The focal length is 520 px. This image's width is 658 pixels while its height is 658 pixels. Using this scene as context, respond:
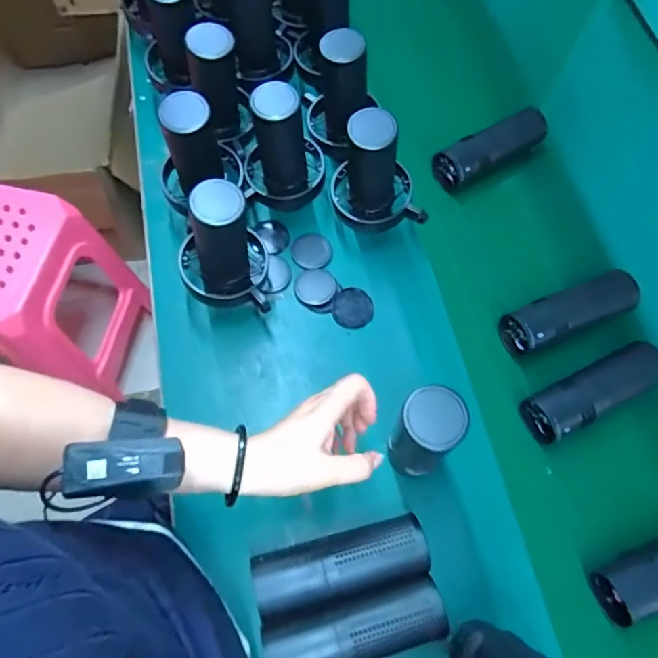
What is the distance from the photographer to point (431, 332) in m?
0.69

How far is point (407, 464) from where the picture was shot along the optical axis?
1.675 ft

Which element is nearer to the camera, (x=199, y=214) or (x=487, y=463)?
(x=199, y=214)

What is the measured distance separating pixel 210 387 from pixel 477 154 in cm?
46.5

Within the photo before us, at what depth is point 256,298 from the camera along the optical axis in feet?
1.93

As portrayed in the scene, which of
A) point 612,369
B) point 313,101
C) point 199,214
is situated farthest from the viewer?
point 313,101

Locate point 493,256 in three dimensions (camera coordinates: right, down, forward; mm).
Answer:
(218, -95, 691)

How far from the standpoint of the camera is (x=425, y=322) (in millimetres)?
688

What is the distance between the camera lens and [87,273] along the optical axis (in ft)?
4.80

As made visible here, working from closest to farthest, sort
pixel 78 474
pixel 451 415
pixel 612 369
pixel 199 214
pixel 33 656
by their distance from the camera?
1. pixel 33 656
2. pixel 78 474
3. pixel 451 415
4. pixel 199 214
5. pixel 612 369

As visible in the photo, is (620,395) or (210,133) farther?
(210,133)

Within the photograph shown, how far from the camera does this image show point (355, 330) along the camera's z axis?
631 mm

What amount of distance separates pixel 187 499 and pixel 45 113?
4.608 feet

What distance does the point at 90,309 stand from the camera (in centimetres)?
141.1

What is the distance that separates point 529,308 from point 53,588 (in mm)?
552

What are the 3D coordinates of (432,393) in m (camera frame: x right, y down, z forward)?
(0.086, 0.054, 0.433)

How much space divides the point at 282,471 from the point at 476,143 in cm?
52.7

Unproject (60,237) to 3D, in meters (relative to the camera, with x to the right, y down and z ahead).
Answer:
(-0.507, -0.172, 0.987)

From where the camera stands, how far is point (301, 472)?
39.3cm

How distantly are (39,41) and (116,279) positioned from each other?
2.892ft

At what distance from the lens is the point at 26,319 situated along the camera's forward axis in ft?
3.08

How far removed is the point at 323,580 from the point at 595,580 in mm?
279

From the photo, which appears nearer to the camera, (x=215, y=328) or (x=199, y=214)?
(x=199, y=214)
